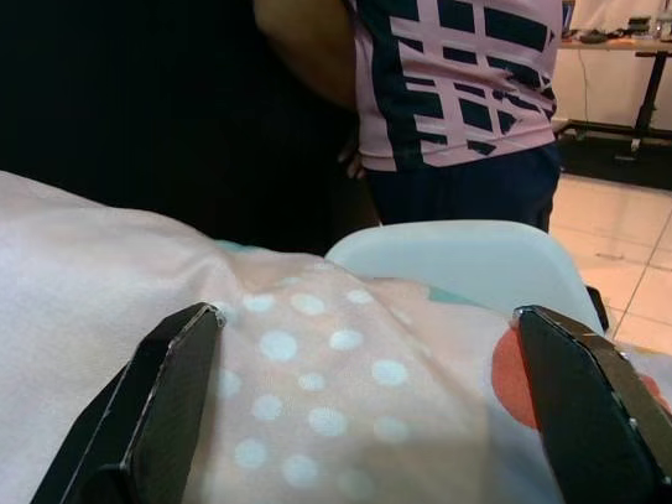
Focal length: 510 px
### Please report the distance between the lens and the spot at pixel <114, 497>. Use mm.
about 67 millimeters

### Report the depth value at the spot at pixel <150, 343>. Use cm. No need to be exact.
about 9 centimeters

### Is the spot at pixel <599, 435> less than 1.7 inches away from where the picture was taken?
no

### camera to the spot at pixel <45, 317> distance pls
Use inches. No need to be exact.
about 4 inches

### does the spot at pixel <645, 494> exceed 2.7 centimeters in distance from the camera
yes

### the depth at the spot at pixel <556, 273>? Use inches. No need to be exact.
about 20 inches

